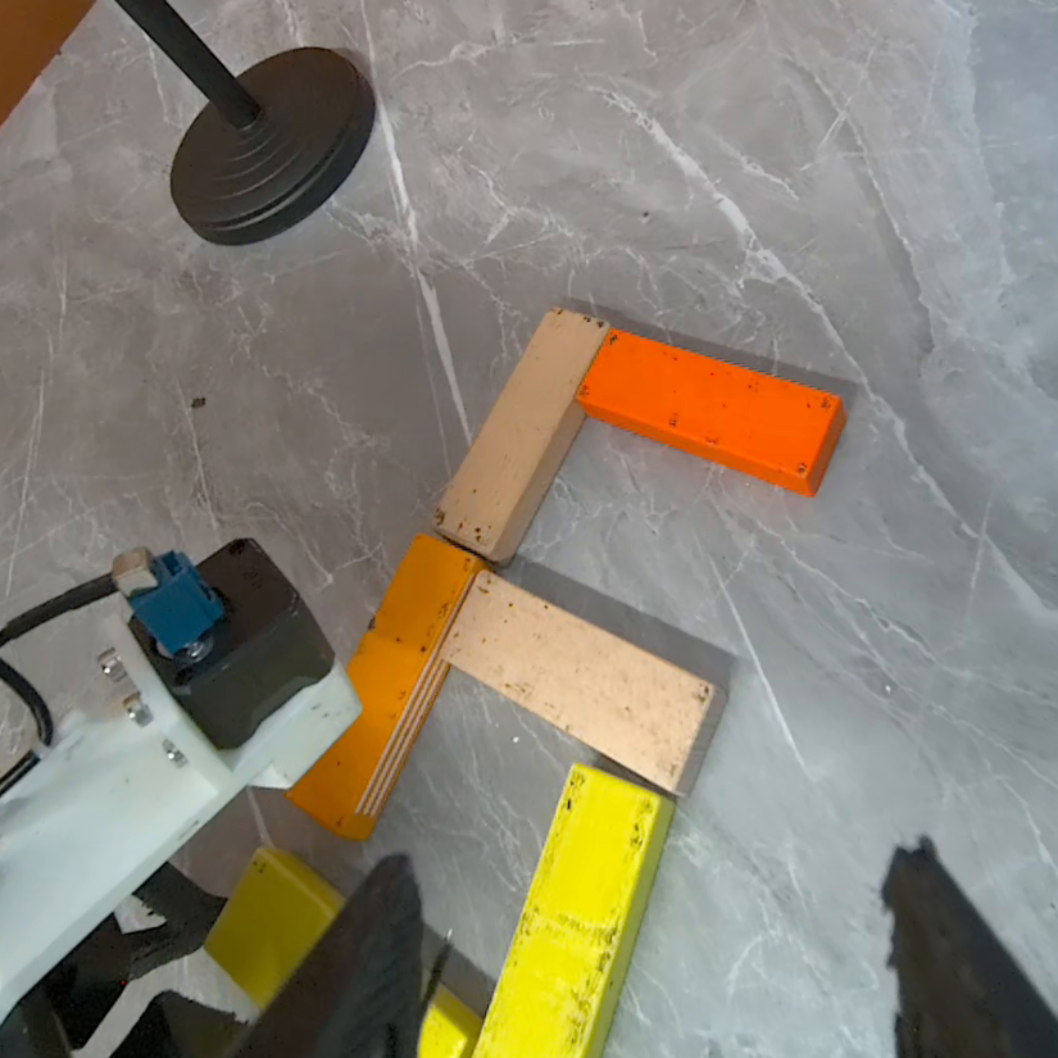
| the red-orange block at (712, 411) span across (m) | 0.03 |
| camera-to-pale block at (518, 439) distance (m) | 0.30 |
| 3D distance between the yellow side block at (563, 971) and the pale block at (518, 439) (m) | 0.15 |
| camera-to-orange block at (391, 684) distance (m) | 0.28 |
